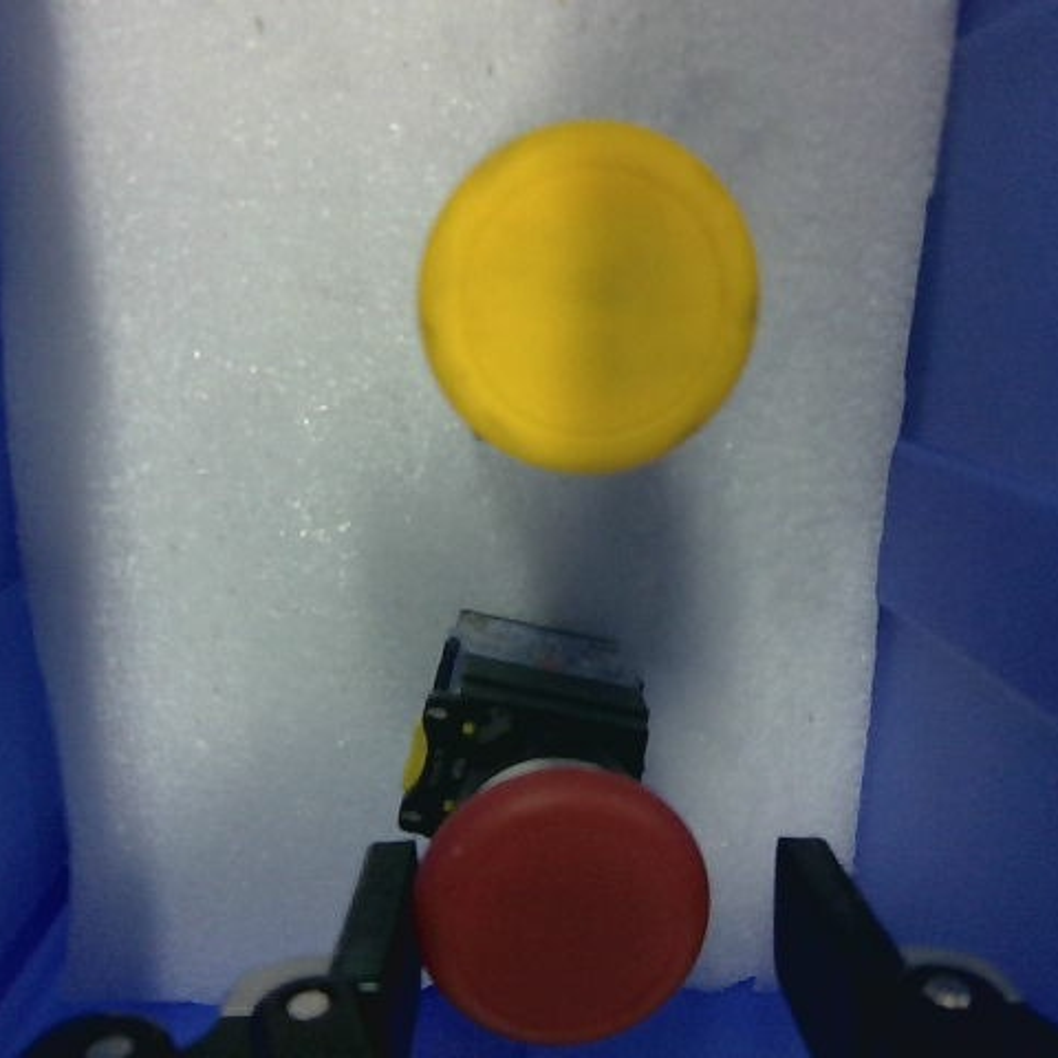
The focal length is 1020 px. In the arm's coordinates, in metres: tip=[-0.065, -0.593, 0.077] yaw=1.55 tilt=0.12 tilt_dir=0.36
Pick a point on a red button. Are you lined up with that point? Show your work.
Red button: pixel (560, 887)
Going straight down, the gripper lands at: (594, 898)
Gap right in the image: about -0.007 m
Gap up in the image: about 0.018 m
Image right, in the arm's axes = (cos(yaw), sin(yaw)) = (cos(1.55), sin(1.55)) = (0.021, 1.000)
Image up, in the arm's axes = (-sin(yaw), cos(yaw)) = (-1.000, 0.021)
Move = gap right * image right + gap up * image up = -0.007 * (0.021, 1.000) + 0.018 * (-1.000, 0.021) = (-0.018, -0.007) m
Goal = tip + move = (-0.065, -0.593) + (-0.018, -0.007) = (-0.083, -0.600) m
Distance to move = sqrt((-0.018)^2 + (-0.007)^2) = 0.019 m
Lined up (within 0.02 m)? 0.019 < 0.02, so yes
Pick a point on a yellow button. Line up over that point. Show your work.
Yellow button: pixel (589, 274)
Going straight down, the gripper lands at: (594, 898)
Gap right in the image: about -0.005 m
Gap up in the image: about 0.095 m
Image right, in the arm's axes = (cos(yaw), sin(yaw)) = (cos(1.55), sin(1.55)) = (0.021, 1.000)
Image up, in the arm's axes = (-sin(yaw), cos(yaw)) = (-1.000, 0.021)
Move = gap right * image right + gap up * image up = -0.005 * (0.021, 1.000) + 0.095 * (-1.000, 0.021) = (-0.095, -0.003) m
Goal = tip + move = (-0.065, -0.593) + (-0.095, -0.003) = (-0.160, -0.596) m
Distance to move = sqrt((-0.095)^2 + (-0.003)^2) = 0.095 m
Already lined up (within 0.02 m)? 0.095 >= 0.02, so no
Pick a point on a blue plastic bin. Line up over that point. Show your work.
Blue plastic bin: pixel (1041, 792)
Going straight down, the gripper lands at: (594, 898)
Gap right in the image: about 0.067 m
Gap up in the image: about 0.019 m
Image right, in the arm's axes = (cos(yaw), sin(yaw)) = (cos(1.55), sin(1.55)) = (0.021, 1.000)
Image up, in the arm's axes = (-sin(yaw), cos(yaw)) = (-1.000, 0.021)
Move = gap right * image right + gap up * image up = 0.067 * (0.021, 1.000) + 0.019 * (-1.000, 0.021) = (-0.018, 0.067) m
Goal = tip + move = (-0.065, -0.593) + (-0.018, 0.067) = (-0.083, -0.526) m
Distance to move = sqrt((-0.018)^2 + 0.067^2) = 0.069 m
Already lined up (within 0.02 m)? 0.069 >= 0.02, so no
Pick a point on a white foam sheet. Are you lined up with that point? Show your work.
White foam sheet: pixel (261, 508)
Going straight down, the gripper lands at: (594, 898)
Gap right in the image: about -0.058 m
Gap up in the image: about 0.055 m
Image right, in the arm's axes = (cos(yaw), sin(yaw)) = (cos(1.55), sin(1.55)) = (0.021, 1.000)
Image up, in the arm's axes = (-sin(yaw), cos(yaw)) = (-1.000, 0.021)
Move = gap right * image right + gap up * image up = -0.058 * (0.021, 1.000) + 0.055 * (-1.000, 0.021) = (-0.056, -0.057) m
Goal = tip + move = (-0.065, -0.593) + (-0.056, -0.057) = (-0.121, -0.650) m
Distance to move = sqrt((-0.056)^2 + (-0.057)^2) = 0.080 m
Lined up (within 0.02 m)? 0.080 >= 0.02, so no
